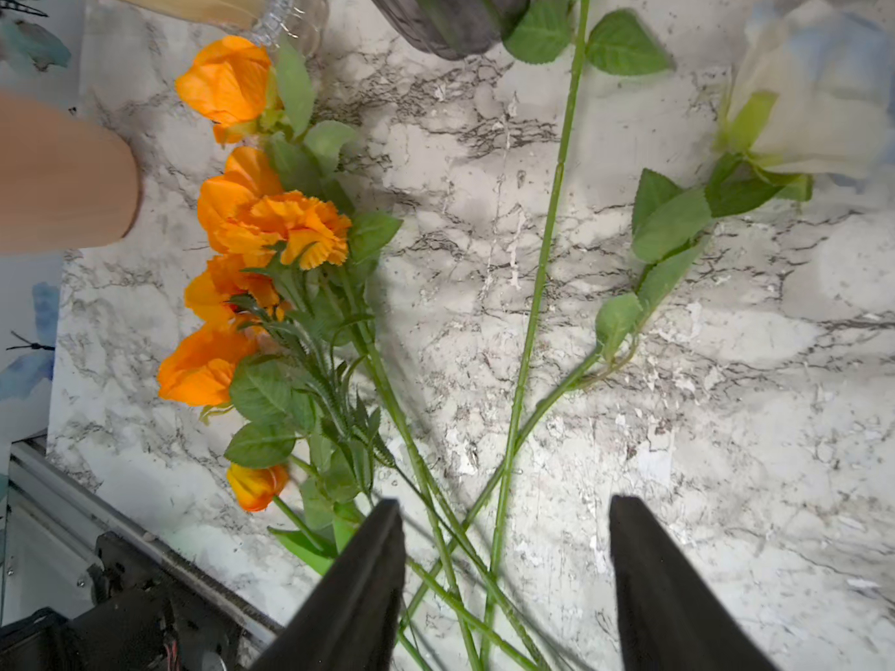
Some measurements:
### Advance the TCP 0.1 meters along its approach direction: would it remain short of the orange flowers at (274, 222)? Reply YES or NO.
YES

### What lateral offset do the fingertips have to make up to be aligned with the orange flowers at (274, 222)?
12.9 centimeters left

